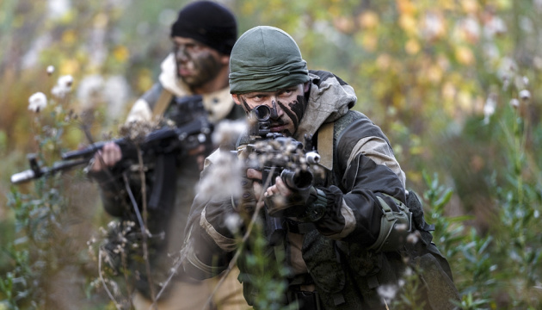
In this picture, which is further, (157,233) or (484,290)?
(157,233)

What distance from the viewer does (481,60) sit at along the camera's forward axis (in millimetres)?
15703

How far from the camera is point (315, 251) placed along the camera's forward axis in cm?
509

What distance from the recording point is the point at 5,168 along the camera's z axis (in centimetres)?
1302

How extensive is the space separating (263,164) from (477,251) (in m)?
2.58

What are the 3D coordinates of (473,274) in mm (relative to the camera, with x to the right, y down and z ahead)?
(1115, 656, 7016)

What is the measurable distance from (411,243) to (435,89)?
11309 mm

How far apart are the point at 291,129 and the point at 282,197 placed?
3.56ft

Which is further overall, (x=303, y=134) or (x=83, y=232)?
(x=83, y=232)

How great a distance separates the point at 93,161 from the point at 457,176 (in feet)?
13.3

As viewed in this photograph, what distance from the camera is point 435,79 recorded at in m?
16.2

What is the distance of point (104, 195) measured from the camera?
8391 mm

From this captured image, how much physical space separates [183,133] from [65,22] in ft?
41.8

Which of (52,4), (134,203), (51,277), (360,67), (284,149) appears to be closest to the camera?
(284,149)

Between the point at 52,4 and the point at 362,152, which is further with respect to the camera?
the point at 52,4

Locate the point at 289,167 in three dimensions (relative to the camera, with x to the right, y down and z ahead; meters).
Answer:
(0.06, 0.04, 4.34)

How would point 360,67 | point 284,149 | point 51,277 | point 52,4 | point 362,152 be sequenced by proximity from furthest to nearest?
point 52,4 → point 360,67 → point 51,277 → point 362,152 → point 284,149

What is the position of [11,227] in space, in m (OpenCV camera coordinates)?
(-2.29, 0.64, 11.24)

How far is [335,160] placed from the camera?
5.26 m

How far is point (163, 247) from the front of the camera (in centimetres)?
830

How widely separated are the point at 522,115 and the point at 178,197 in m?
3.88

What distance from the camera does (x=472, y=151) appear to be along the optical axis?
11234 mm

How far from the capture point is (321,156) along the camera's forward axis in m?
5.20
